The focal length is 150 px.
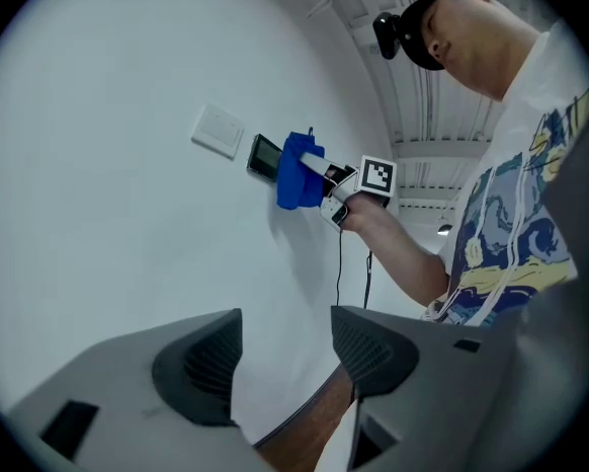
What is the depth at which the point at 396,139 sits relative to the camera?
1.70 m

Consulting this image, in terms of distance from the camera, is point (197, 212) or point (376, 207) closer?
point (197, 212)

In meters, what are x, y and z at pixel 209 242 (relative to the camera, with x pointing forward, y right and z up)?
(0.249, -0.150, -0.012)

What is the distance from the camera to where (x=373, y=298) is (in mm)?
1429

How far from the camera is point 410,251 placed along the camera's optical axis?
24.9 centimetres

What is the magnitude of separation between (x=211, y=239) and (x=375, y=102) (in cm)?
197.4

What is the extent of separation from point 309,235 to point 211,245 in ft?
0.97

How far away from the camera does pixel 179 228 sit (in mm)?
208

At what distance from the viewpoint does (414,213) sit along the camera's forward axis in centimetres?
294.4

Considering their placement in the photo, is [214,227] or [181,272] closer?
[181,272]

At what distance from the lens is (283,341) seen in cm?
42.7

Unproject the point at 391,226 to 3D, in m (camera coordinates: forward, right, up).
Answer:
(0.258, 0.178, 0.017)

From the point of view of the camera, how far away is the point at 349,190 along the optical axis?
256 millimetres

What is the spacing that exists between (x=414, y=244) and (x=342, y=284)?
0.51 metres

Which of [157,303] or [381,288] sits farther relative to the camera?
[381,288]

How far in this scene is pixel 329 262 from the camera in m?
0.59

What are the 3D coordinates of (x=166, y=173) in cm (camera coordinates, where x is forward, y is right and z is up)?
(18.1, -19.7, 9.7)

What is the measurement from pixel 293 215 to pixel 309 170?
13.8 cm

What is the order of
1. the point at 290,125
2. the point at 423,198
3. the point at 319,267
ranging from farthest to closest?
1. the point at 423,198
2. the point at 319,267
3. the point at 290,125

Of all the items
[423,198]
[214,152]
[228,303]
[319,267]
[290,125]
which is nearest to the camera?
[214,152]

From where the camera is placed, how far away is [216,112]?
21.4cm

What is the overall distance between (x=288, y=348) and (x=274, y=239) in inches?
15.12

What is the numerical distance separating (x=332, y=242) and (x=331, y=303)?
282mm
